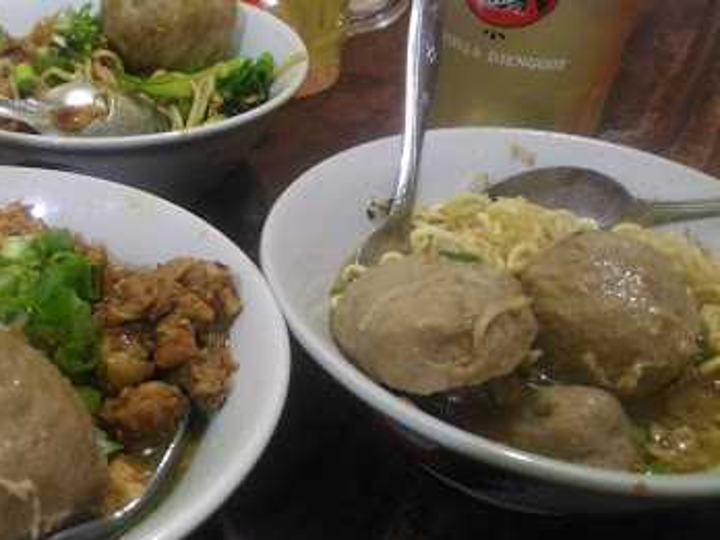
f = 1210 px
(1) How far is the metal spoon at (40, 116) from me, looking through this camera (millimeters)?
Solution: 469
(2) How much distance separates the camera from the large brown meatball at (433, 323) (millimeters)?
Solution: 339
(3) Estimate the distance between the camera and the spot at pixel (220, 311). Report lengths in millimeters.
Solution: 364
(4) Does the spot at pixel (392, 52) or the spot at pixel (332, 278) sit farther from the camera?
Solution: spot at pixel (392, 52)
(5) Give me the depth of the spot at pixel (458, 365). Report lengths in millimeters.
Solution: 335
(6) Estimate the true distance between the spot at pixel (220, 311) and the large brown meatball at (433, 323). Report lengths in millimeters.
Solution: 64
(7) dist the metal spoon at (40, 116) to the spot at pixel (392, 52) (millimeters)?
Solution: 219
